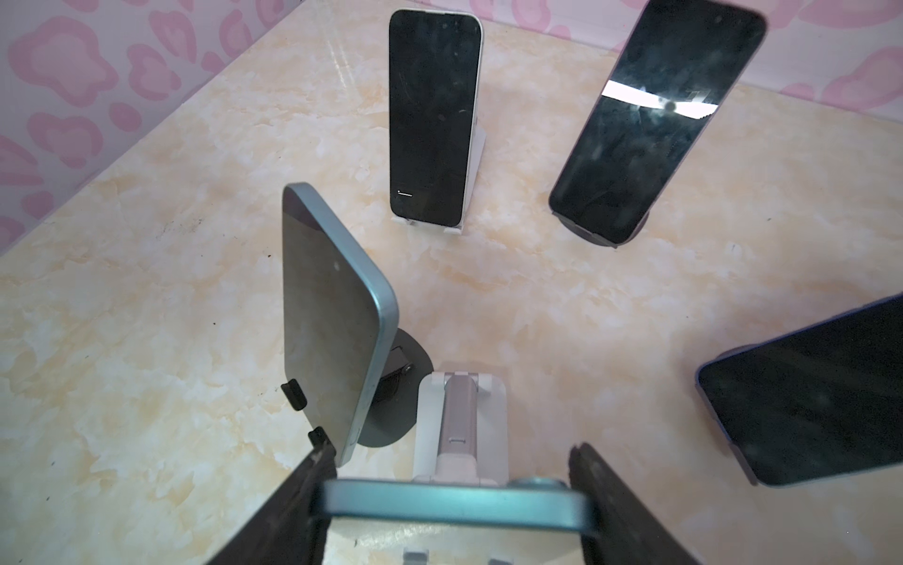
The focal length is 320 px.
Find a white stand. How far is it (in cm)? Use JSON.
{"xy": [449, 467], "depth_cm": 16.1}
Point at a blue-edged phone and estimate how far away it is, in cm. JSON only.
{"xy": [340, 309], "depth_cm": 11.7}
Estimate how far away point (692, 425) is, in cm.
22.5
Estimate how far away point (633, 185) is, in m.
0.236
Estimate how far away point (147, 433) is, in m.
0.249
